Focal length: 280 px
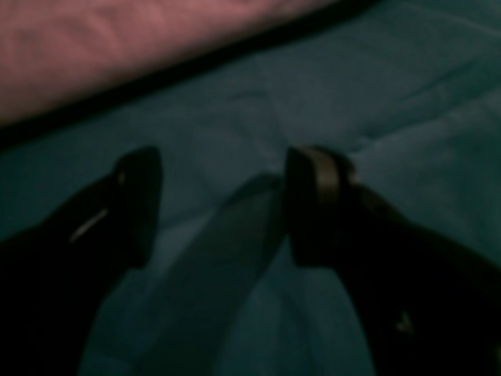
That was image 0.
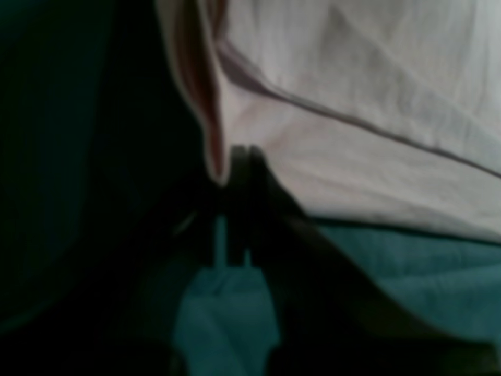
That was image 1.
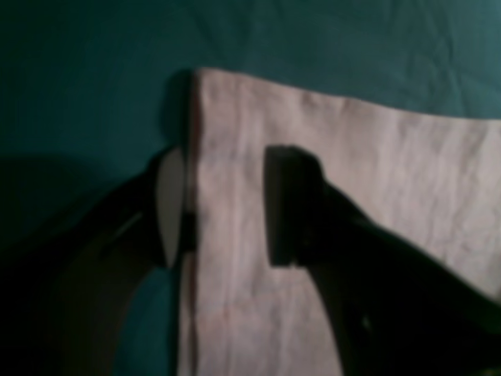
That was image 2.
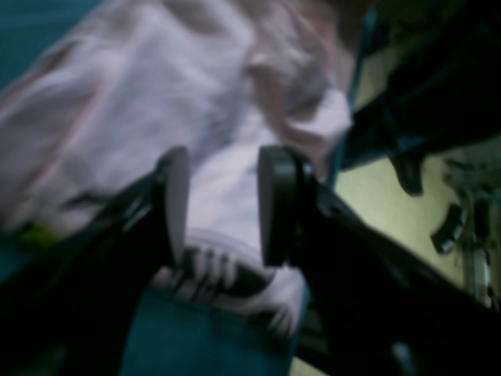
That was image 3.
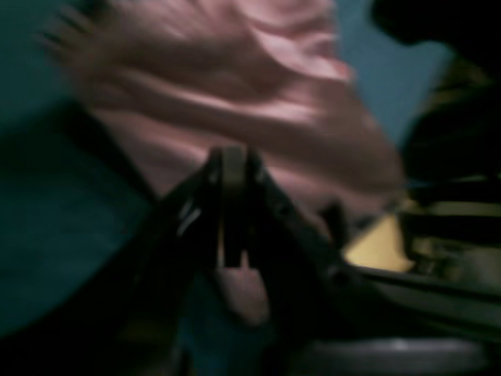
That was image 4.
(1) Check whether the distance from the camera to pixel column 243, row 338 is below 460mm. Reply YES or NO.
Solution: YES.
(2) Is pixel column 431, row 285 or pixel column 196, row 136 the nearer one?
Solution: pixel column 196, row 136
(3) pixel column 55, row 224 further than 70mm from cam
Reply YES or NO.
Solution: YES.
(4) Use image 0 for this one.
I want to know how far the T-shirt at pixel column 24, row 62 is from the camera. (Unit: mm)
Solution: 99
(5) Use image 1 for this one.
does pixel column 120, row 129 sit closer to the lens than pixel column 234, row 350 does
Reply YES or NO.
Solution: YES.
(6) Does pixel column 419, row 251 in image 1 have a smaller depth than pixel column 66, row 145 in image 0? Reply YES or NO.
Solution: NO.
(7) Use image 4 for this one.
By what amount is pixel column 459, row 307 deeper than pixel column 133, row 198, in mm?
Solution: 83
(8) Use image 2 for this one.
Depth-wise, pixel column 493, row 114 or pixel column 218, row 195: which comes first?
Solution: pixel column 218, row 195
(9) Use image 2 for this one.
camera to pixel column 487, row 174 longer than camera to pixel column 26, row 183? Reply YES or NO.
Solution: YES.
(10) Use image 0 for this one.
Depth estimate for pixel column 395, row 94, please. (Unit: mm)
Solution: 132
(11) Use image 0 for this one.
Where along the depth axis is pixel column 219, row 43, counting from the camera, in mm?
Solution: 114
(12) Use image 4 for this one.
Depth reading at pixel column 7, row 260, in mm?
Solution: 140
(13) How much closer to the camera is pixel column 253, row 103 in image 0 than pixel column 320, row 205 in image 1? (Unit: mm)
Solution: 43
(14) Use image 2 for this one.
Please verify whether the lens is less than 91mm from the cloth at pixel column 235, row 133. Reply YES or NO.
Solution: NO.
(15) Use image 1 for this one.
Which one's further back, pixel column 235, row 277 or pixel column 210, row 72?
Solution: pixel column 235, row 277
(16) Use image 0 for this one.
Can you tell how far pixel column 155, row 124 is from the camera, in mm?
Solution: 118
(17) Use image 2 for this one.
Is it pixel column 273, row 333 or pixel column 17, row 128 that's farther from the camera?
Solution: pixel column 273, row 333
